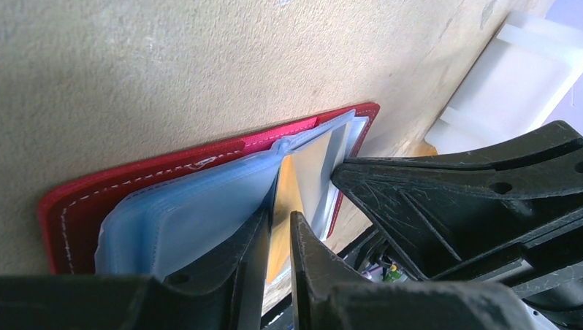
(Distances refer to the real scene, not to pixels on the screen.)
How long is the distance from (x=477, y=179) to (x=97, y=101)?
15.9cm

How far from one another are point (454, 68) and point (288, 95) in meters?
0.21

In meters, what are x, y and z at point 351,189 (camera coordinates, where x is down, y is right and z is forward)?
(0.014, 0.034, 0.177)

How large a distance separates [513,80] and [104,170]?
13.24 inches

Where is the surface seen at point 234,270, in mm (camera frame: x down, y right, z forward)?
(26, -14, 79)

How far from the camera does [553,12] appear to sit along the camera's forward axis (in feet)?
1.58

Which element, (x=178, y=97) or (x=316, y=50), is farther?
(x=316, y=50)

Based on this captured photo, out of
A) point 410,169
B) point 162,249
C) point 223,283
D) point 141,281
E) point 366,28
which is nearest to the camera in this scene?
point 141,281

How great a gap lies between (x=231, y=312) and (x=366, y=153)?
0.572 ft

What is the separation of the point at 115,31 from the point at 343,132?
0.12 m

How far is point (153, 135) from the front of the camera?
0.08m

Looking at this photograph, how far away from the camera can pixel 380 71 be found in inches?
6.45

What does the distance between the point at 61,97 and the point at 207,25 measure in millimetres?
36

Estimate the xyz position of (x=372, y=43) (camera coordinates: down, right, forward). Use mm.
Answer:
(-55, 37, 142)

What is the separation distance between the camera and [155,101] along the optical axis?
3.11 inches

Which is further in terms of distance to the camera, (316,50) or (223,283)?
(316,50)

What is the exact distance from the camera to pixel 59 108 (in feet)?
0.21

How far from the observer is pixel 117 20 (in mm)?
63

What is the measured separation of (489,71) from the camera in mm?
298

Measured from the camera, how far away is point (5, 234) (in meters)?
0.07

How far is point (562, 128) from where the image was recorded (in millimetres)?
156

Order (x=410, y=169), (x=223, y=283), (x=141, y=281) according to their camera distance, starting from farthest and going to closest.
(x=410, y=169) > (x=223, y=283) > (x=141, y=281)
